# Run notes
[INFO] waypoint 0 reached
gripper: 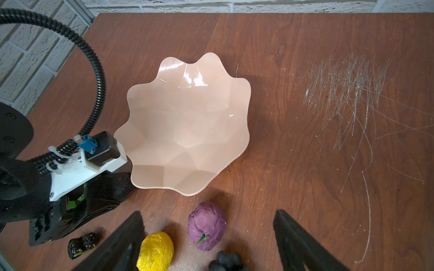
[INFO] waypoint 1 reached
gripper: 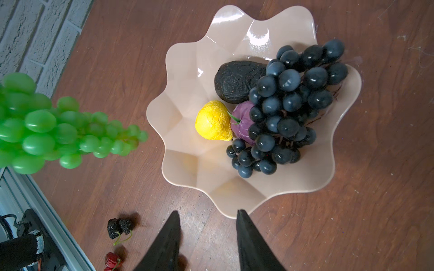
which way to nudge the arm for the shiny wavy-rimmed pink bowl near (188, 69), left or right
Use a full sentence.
The side of the gripper that the shiny wavy-rimmed pink bowl near (188, 69) is on is the left.

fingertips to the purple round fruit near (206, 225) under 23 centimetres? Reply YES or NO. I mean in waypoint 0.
YES

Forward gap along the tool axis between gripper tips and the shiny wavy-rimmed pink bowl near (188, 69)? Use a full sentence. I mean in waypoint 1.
Along the tool axis, the shiny wavy-rimmed pink bowl near (188, 69) sits beyond the tool tip by 21.1 centimetres.

